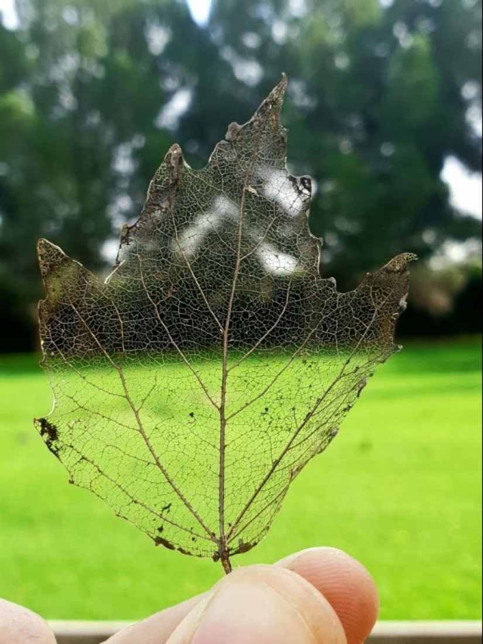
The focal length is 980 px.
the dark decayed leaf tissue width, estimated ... 5 cm
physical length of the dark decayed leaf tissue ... 8 cm
